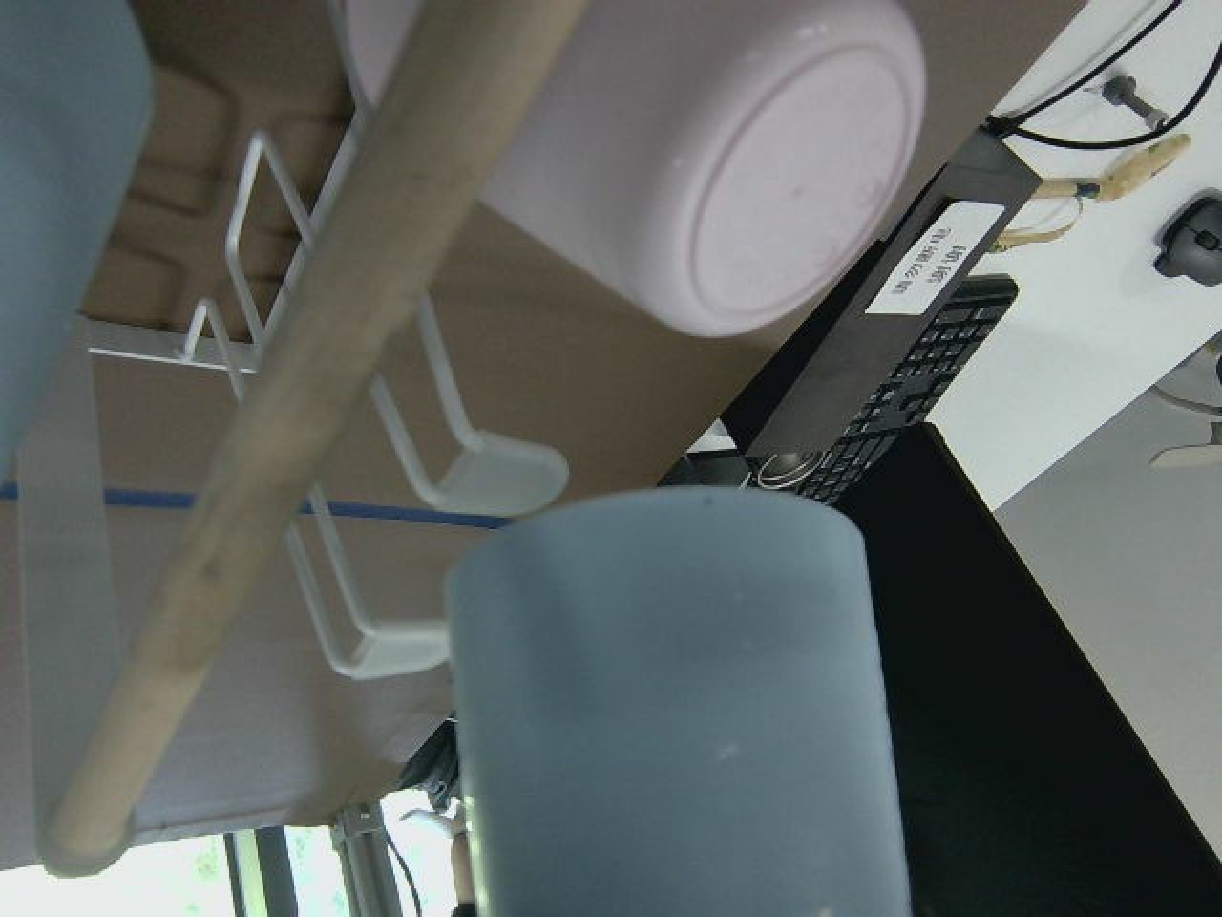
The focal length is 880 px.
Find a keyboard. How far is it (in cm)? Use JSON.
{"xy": [965, 319], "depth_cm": 66.4}
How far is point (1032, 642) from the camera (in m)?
0.438
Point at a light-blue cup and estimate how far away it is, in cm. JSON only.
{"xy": [676, 736], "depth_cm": 10.7}
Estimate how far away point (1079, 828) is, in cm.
41.4
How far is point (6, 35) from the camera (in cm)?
11.5
